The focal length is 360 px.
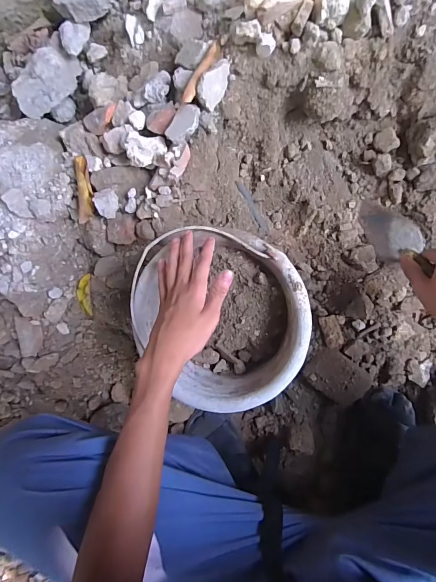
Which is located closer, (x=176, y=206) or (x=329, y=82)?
(x=329, y=82)

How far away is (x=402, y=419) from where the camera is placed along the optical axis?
2.021 ft

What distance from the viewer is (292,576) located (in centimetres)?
39.7

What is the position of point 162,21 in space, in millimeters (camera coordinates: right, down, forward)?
(-87, -421, 562)

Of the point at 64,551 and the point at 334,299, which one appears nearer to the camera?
the point at 64,551

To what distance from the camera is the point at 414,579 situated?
39.0 centimetres

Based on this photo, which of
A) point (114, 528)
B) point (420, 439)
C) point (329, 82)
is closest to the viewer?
point (114, 528)

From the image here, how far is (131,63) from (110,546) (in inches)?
26.82

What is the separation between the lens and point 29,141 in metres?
0.604

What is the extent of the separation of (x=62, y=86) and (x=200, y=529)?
28.27 inches

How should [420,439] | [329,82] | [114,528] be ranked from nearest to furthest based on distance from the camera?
[114,528] → [329,82] → [420,439]

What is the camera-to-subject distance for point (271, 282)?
518mm

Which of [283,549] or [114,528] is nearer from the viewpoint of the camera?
[114,528]

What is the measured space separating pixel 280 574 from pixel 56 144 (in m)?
0.692

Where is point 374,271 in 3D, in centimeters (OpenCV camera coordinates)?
(26.0, -3.2, 59.8)

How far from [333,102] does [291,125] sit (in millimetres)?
89

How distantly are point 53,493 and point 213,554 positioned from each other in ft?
0.666

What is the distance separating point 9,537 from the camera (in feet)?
1.188

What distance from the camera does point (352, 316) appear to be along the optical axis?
0.605 meters

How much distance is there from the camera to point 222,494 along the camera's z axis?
49.1 centimetres

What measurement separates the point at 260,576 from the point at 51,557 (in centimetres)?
23.0

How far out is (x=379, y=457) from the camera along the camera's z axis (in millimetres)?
602

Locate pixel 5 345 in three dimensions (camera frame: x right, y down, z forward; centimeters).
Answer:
(-42.8, 10.9, 72.4)
